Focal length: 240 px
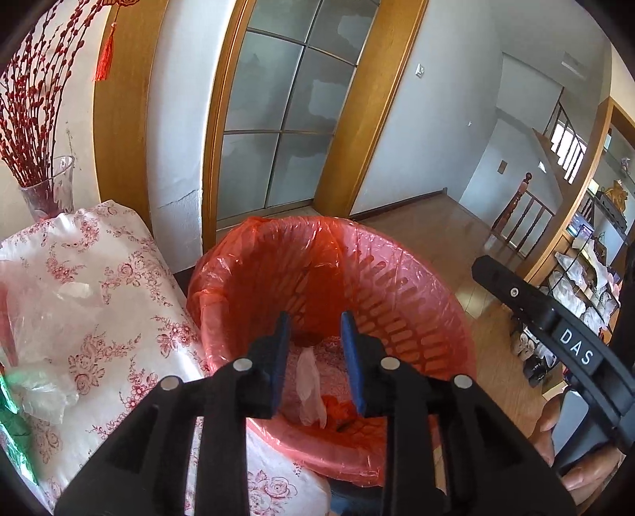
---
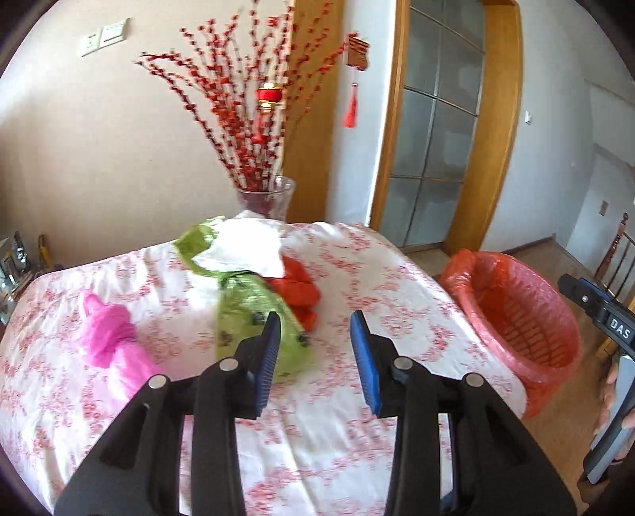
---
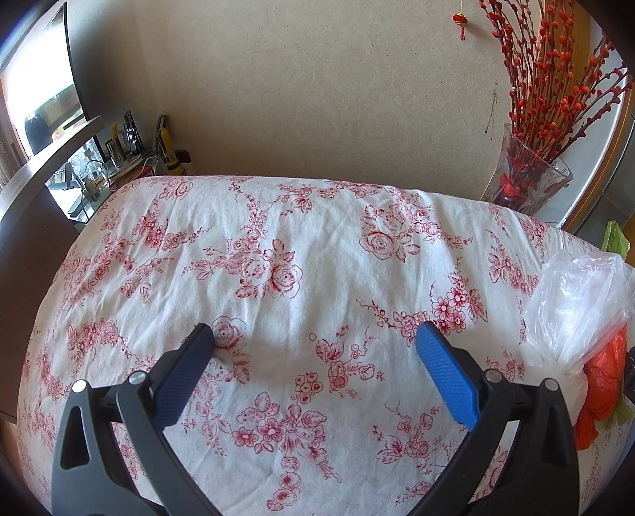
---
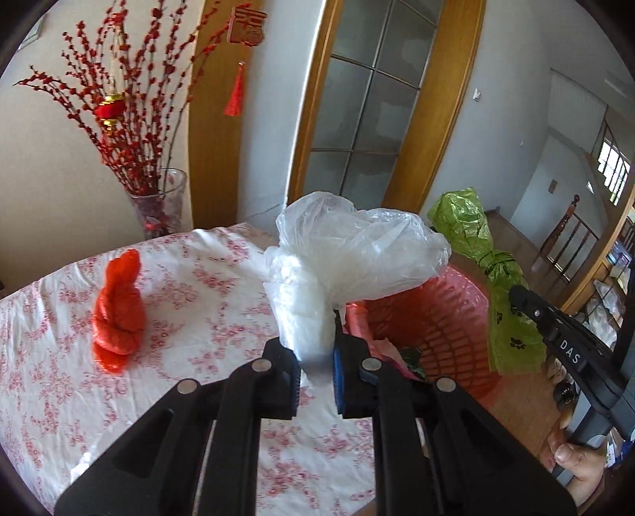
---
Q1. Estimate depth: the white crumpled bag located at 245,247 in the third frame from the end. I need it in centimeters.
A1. 23.6 cm

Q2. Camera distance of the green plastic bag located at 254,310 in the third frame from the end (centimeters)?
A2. 22.5 cm

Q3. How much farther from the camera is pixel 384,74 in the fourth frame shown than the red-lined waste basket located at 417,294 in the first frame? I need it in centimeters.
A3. 71.7 cm

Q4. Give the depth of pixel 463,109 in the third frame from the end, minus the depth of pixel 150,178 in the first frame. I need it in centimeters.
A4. 50.7 cm

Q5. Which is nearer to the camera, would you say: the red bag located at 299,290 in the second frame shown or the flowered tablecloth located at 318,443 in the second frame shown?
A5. The flowered tablecloth

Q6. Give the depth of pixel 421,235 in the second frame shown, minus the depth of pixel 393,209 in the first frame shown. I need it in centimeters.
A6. -65.0 cm

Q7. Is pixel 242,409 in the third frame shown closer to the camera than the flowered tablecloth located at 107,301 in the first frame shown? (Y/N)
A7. Y

